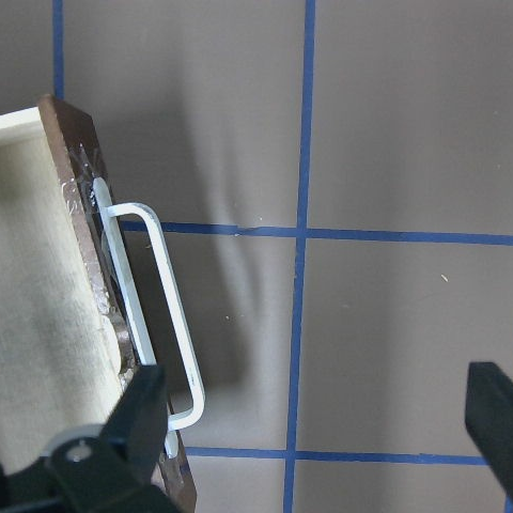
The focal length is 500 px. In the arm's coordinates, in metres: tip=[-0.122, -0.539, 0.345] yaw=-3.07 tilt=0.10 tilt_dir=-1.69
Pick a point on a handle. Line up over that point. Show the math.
Handle: at (176, 305)
Spot straight below the gripper: (292, 256)
Gap right in the picture ≈ -0.095 m
Gap up in the picture ≈ -0.025 m
Picture right, in the arm's axes = (cos(yaw), sin(yaw)) = (cos(-3.07), sin(-3.07)) = (-0.997, -0.072)
Picture up, in the arm's axes = (-sin(yaw), cos(yaw)) = (0.072, -0.997)
Move = gap right × picture right + gap up × picture up = -0.095 × (-0.997, -0.072) + (-0.025) × (0.072, -0.997) = (0.093, 0.032) m
New position = tip + move = (-0.122, -0.539) + (0.093, 0.032) = (-0.029, -0.507) m
Distance to move = √(0.093² + 0.032²) = 0.098 m
Lined up already (within 0.02 m)? 0.098 ≥ 0.02, so no
